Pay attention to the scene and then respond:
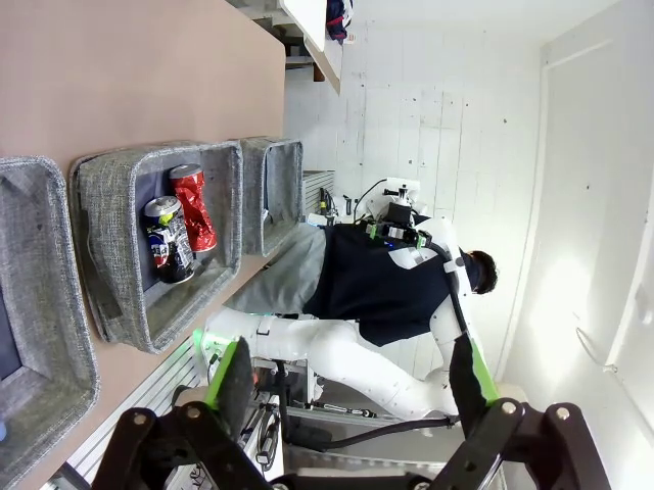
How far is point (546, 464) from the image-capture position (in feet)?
0.274

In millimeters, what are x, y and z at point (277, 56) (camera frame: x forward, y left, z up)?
(874, 138, 506)

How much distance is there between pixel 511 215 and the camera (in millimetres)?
3277

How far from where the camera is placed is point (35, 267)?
0.858ft

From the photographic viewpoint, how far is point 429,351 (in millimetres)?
3731

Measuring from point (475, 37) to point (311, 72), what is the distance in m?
1.645

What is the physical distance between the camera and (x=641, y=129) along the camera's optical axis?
151.0 cm

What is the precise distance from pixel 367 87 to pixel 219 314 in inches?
116.68

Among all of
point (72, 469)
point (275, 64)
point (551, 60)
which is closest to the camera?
point (72, 469)

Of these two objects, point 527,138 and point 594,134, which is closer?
point 594,134

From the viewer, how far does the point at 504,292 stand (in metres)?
3.443

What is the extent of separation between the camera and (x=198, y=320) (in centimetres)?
61.3

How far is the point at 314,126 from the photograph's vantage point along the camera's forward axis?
345.5cm

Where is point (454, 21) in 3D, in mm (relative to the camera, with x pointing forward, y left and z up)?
(2822, -1134, 2095)

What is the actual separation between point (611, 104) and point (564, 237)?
1.149 m

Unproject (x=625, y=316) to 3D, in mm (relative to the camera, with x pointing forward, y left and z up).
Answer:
(1628, -1701, -384)

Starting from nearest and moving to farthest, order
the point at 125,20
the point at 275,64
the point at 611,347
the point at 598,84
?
1. the point at 125,20
2. the point at 275,64
3. the point at 611,347
4. the point at 598,84

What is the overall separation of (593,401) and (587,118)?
1.998m

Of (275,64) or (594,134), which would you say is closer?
(275,64)

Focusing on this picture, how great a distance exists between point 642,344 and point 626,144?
1.189 meters

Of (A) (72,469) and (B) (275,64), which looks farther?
(B) (275,64)

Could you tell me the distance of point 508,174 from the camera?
319.9 centimetres

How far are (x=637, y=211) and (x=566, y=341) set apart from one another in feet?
3.798
